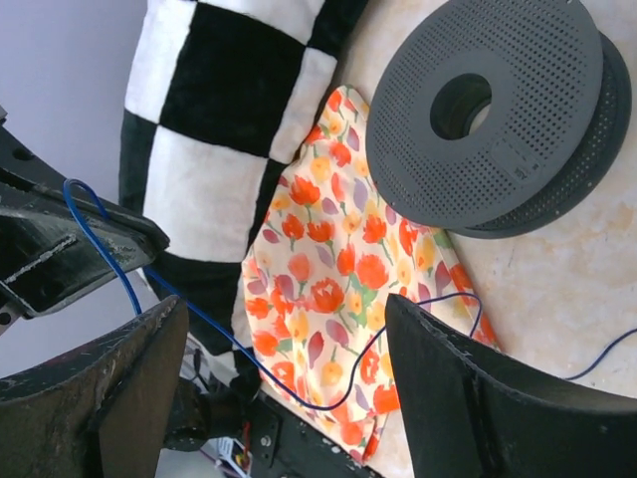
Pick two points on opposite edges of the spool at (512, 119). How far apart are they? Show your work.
Actual span ~ 20.4 cm
Endpoints: (369, 119), (628, 119)
Span in pixels = 628 - 369 = 259 px
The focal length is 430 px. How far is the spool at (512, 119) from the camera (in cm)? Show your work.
Distance = focal length * actual span / span in pixels = 430 * 20.4 / 259 = 33.9 cm
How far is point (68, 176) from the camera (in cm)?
73.9
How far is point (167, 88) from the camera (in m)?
0.525
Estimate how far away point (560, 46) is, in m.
0.289
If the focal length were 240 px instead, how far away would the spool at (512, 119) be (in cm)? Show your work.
Distance = focal length * actual span / span in pixels = 240 * 20.4 / 259 = 18.9 cm
